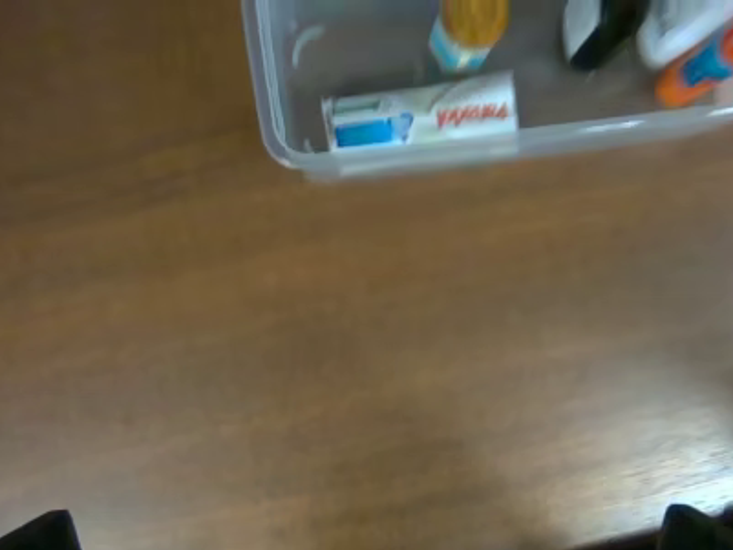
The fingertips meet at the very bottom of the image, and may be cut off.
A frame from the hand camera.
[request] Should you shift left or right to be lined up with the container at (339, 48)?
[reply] left
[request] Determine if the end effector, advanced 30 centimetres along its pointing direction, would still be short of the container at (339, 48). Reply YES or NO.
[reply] YES
